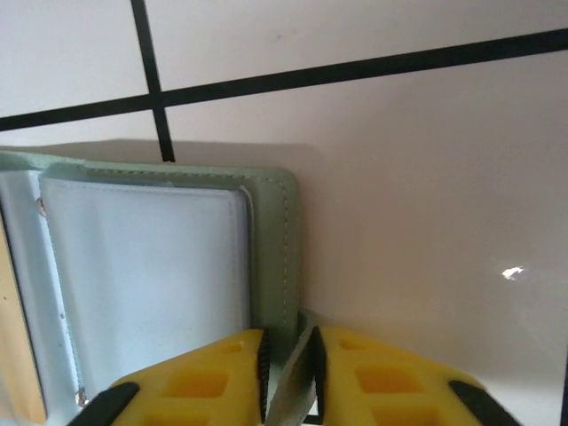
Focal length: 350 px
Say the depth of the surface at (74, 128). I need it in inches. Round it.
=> Roughly 4 inches.
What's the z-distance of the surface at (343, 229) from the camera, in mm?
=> Roughly 89 millimetres.
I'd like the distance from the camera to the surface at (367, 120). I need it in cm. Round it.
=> Roughly 8 centimetres.
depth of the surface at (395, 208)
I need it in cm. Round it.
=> Roughly 8 centimetres.
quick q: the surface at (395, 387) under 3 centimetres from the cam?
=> No.
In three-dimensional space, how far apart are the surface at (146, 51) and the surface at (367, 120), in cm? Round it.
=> Roughly 6 centimetres.
